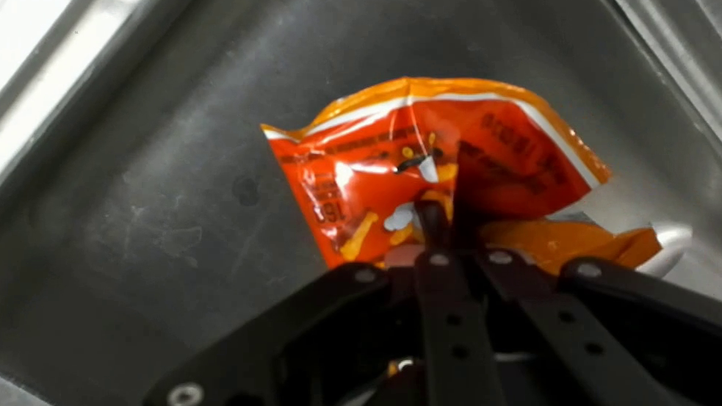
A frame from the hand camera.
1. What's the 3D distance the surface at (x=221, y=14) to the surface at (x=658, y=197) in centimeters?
roughly 34.0 centimeters
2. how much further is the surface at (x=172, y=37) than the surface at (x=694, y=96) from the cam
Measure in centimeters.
roughly 6.2 centimeters
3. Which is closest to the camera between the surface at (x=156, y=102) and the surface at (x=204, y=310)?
the surface at (x=156, y=102)
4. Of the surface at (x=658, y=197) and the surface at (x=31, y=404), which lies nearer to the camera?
the surface at (x=31, y=404)
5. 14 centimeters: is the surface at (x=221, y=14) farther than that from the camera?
yep
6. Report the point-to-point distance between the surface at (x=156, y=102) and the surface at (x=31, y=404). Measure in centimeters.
roughly 20.0 centimeters
